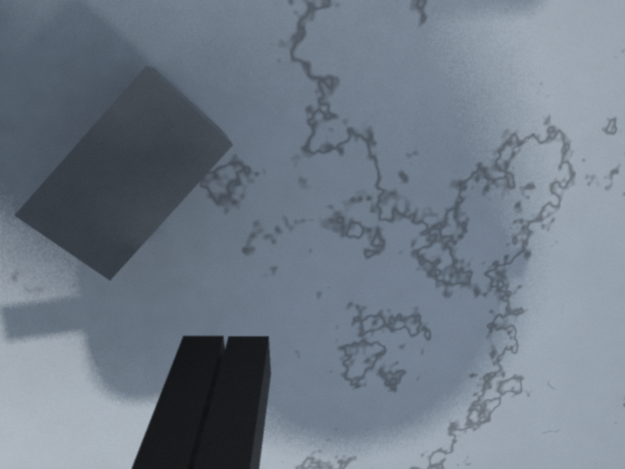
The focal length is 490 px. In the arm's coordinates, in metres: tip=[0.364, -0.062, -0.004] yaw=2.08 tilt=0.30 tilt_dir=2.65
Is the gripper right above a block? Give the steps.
Block: pixel (126, 175)
Spot straight below the gripper: (219, 288)
Gap right in the image ≈ -0.020 m
Gap up in the image ≈ 0.041 m
Image right, in the arm's axes = (cos(yaw), sin(yaw)) = (cos(2.08), sin(2.08)) = (-0.487, 0.873)
Image up, in the arm's axes = (-sin(yaw), cos(yaw)) = (-0.873, -0.487)
Move = gap right × image right + gap up × image up = -0.020 × (-0.487, 0.873) + 0.041 × (-0.873, -0.487) = (-0.026, -0.037) m
Goal = tip + move = (0.364, -0.062) + (-0.026, -0.037) = (0.338, -0.099) m
Length of the move = √((-0.026)² + (-0.037)²) = 0.045 m
Lined up (within 0.02 m)? 0.045 ≥ 0.02, so no
